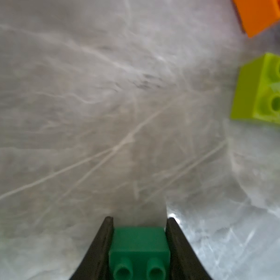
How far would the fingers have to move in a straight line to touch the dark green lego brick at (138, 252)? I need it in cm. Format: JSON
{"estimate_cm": 1.9}

